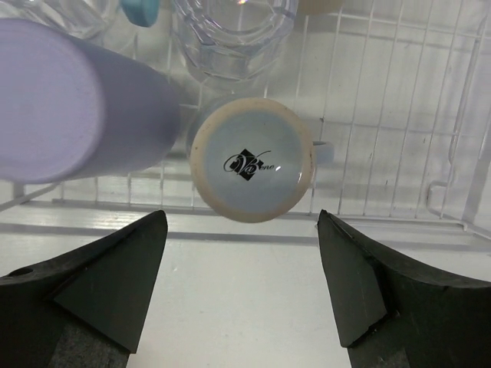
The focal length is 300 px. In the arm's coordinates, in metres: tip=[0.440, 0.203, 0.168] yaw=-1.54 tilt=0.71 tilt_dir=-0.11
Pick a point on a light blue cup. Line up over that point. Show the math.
Light blue cup: at (255, 156)
Going straight down, the gripper lands at: (239, 213)
Offset right in the picture: about 0.009 m
Offset up in the picture: about 0.030 m
Picture right, in the arm's axes = (cos(yaw), sin(yaw)) = (cos(-1.54), sin(-1.54)) = (0.031, -1.000)
Picture up, in the arm's axes = (-sin(yaw), cos(yaw)) = (1.000, 0.031)
Move = offset right * picture right + offset up * picture up = 0.009 * (0.031, -1.000) + 0.030 * (1.000, 0.031) = (0.030, -0.008) m
Target = tip + move = (0.440, 0.203) + (0.030, -0.008) = (0.470, 0.195) m
Length of the move = sqrt(0.030^2 + (-0.008)^2) = 0.031 m
Lined up before the move (within 0.02 m)? 0.031 >= 0.02, so no
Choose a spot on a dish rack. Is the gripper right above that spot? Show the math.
Dish rack: at (386, 78)
Going straight down, the gripper lands at: (239, 213)
Offset right in the picture: about 0.157 m
Offset up in the picture: about 0.094 m
Picture right, in the arm's axes = (cos(yaw), sin(yaw)) = (cos(-1.54), sin(-1.54)) = (0.031, -1.000)
Picture up, in the arm's axes = (-sin(yaw), cos(yaw)) = (1.000, 0.031)
Move = offset right * picture right + offset up * picture up = 0.157 * (0.031, -1.000) + 0.094 * (1.000, 0.031) = (0.099, -0.154) m
Target = tip + move = (0.440, 0.203) + (0.099, -0.154) = (0.539, 0.049) m
Length of the move = sqrt(0.099^2 + (-0.154)^2) = 0.183 m
Lined up (within 0.02 m)? 0.183 >= 0.02, so no
